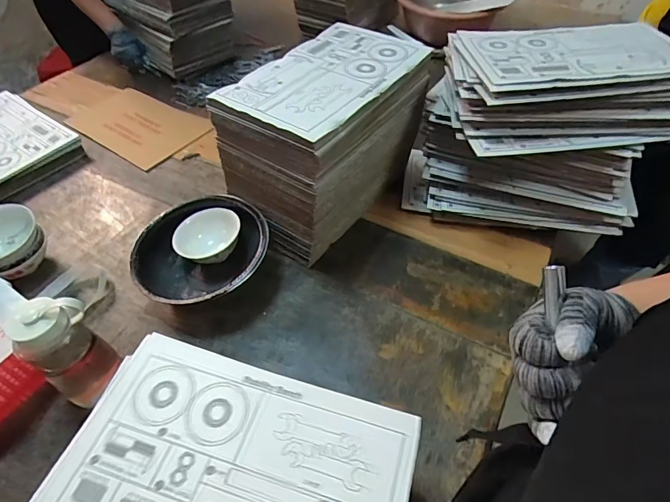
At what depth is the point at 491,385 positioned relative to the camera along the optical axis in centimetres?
67.1

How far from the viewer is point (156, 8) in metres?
1.290

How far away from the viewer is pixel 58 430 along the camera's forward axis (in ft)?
2.136

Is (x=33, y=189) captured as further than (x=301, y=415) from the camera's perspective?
Yes

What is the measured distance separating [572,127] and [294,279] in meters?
0.576

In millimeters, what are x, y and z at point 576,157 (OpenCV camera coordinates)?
(454, -175, 792)

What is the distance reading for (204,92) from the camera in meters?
1.323

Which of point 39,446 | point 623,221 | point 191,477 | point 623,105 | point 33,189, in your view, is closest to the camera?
point 191,477

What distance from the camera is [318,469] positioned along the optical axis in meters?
0.470

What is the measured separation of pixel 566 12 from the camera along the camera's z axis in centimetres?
192.2

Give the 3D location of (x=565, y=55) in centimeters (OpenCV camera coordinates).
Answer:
(42.1, -35.9, 77.2)

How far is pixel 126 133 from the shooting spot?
3.799 feet

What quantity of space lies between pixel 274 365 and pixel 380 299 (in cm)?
22.9

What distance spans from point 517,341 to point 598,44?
75.1 cm

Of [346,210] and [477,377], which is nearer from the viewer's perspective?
[477,377]

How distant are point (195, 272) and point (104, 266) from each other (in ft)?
0.696

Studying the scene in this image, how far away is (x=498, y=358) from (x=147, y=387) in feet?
1.786

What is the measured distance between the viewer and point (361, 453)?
480mm

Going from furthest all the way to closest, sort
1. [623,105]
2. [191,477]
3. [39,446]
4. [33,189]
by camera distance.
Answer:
[33,189]
[623,105]
[39,446]
[191,477]

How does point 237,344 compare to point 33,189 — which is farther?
point 33,189

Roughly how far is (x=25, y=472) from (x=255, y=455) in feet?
1.293

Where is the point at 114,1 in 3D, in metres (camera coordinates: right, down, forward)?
(-0.702, -0.793, 1.341)

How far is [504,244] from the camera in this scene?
880 mm
